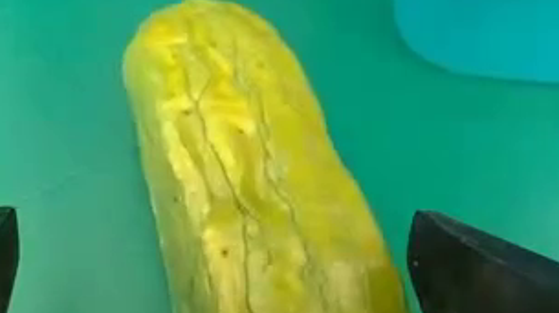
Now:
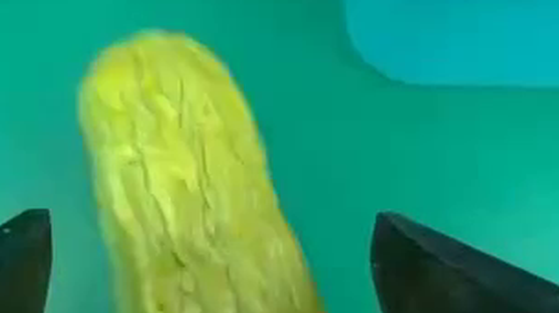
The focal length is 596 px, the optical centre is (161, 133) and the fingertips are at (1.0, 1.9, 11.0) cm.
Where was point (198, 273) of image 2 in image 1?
[261, 219]
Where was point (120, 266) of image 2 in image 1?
[177, 216]
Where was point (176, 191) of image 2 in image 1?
[235, 139]
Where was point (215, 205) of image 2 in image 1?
[275, 155]
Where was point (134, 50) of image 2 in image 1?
[185, 11]
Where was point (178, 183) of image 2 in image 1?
[237, 132]
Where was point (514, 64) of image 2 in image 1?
out of view
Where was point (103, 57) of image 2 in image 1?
[152, 19]
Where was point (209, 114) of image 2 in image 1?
[264, 68]
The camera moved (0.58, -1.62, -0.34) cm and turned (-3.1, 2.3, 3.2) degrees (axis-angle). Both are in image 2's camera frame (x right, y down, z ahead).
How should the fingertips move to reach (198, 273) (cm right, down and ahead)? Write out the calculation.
Match in image 1: (261, 219)
Lens distortion: small
With the camera's turn undone = (261, 219) rotated by (3.1, -2.3, -3.2) degrees = (240, 181)
Shift in y = 181 − 273 = -92 px
Pixels from centre = 181 − 133 = 48 px
Depth = (focal length × move down − pixels from centre × move ahead) / shift = (596 × (-1.62) − 48 × (-0.34)) / (-92) = (-965.52 − (-16.32)) / (-92) = -949.2 / (-92) = 10.3 cm
Right of the camera = (x − centre x) × depth / focal length = (198 − 161) × 10.3 / 596 = 0.6 cm
Down from the camera = (y − centre y) × depth / focal length = (273 − 133) × 10.3 / 596 = 2.4 cm
Offset = (right, down, depth) − fingertips = (0.6, 2.4, 10.3) − (1.0, 1.9, 11.0) = (-0.4, 0.5, -0.7) cm
Between the fingers? yes
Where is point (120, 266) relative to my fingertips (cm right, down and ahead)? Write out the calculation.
Match in image 1: (177, 216)
Lens distortion: small
With the camera's turn undone = (177, 216) rotated by (3.1, -2.3, -3.2) degrees = (157, 183)
Shift in y = 183 − 266 = -83 px
Pixels from centre = 183 − 133 = 50 px
Depth = (focal length × move down − pixels from centre × move ahead) / shift = (596 × (-1.62) − 50 × (-0.34)) / (-83) = (-965.52 − (-17)) / (-83) = -948.52 / (-83) = 11.4 cm
Right of the camera = (x − centre x) × depth / focal length = (120 − 161) × 11.4 / 596 = -0.8 cm
Down from the camera = (y − centre y) × depth / focal length = (266 − 133) × 11.4 / 596 = 2.5 cm
Offset = (right, down, depth) − fingertips = (-0.8, 2.5, 11.4) − (1.0, 1.9, 11.0) = (-1.8, 0.6, 0.4) cm
Between the fingers? yes
